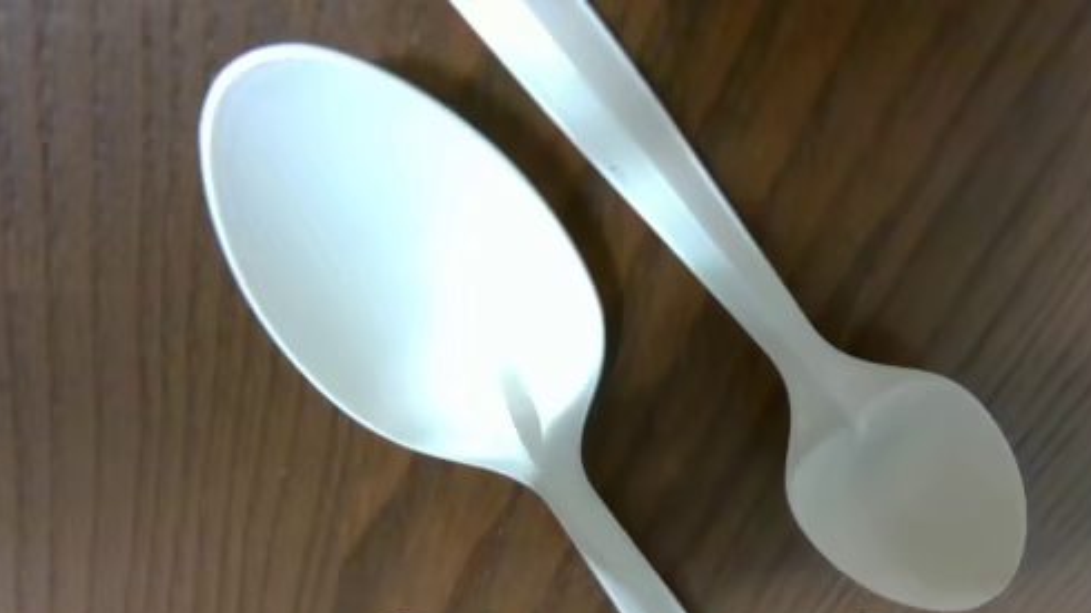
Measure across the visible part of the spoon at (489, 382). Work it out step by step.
Actual size ≈ 3.5 cm
Edges: (422, 450), (589, 283)
Size in the image = √((589 − 422)² + (450 − 283)²) = 236 px
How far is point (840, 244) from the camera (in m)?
0.11
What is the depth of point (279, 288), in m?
0.09
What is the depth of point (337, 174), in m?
0.08
